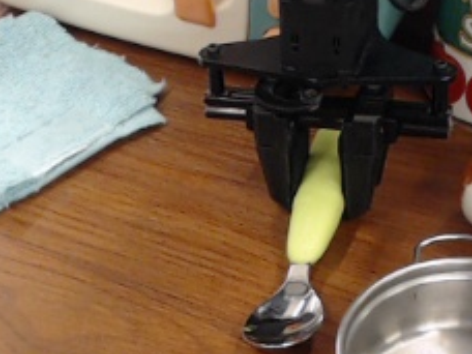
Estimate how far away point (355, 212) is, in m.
0.524
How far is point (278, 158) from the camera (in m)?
0.514
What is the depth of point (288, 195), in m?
0.528
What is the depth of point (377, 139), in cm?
49.3
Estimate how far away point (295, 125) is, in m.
0.515
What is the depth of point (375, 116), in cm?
48.8
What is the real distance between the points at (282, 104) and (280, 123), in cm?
0.9
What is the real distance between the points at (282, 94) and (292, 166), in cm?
3.2
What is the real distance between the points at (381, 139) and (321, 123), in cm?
2.8
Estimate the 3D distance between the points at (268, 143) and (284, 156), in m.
0.009
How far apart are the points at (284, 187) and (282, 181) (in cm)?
0.3
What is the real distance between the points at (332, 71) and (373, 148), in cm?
3.6
